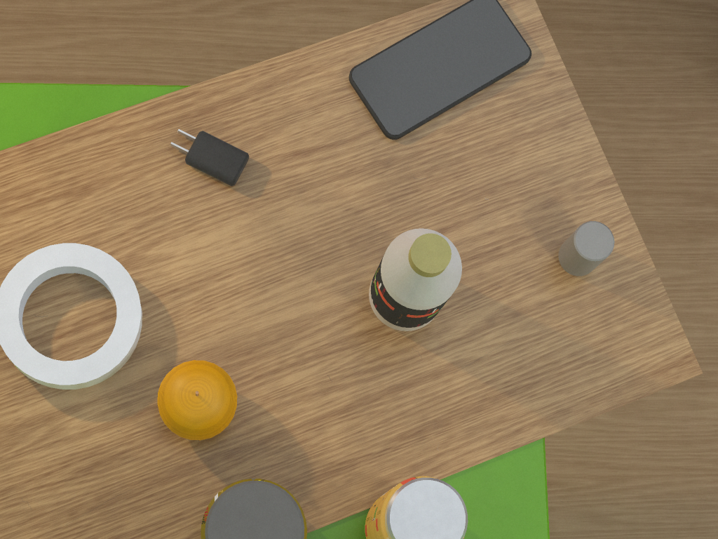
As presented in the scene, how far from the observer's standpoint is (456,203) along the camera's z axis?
1222 millimetres

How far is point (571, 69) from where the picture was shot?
77.90 inches

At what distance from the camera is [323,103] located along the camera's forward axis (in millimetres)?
1230

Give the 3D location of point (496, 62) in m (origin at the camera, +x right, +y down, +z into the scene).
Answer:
(0.118, -0.177, 1.246)

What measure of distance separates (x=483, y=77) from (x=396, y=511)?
405 mm

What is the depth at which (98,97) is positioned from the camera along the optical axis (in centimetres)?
121.4

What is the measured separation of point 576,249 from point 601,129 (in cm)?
83.0

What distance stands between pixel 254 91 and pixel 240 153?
0.207 feet

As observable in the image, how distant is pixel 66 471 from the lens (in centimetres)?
113.9

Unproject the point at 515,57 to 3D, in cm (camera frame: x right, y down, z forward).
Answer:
(13.4, -18.1, 124.9)

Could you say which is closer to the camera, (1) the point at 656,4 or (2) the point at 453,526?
(2) the point at 453,526

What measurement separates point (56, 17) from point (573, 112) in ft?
2.986

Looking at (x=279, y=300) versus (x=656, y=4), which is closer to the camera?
(x=279, y=300)

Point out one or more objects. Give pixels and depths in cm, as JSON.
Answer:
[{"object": "phone", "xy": [439, 67], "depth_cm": 124.0}, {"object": "bottle", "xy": [414, 279], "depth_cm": 107.9}]

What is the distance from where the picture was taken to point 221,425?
3.670 ft

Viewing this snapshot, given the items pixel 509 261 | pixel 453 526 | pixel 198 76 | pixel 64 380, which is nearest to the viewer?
pixel 453 526

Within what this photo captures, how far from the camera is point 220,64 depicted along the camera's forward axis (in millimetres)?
1930

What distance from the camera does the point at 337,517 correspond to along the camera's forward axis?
1.152 metres
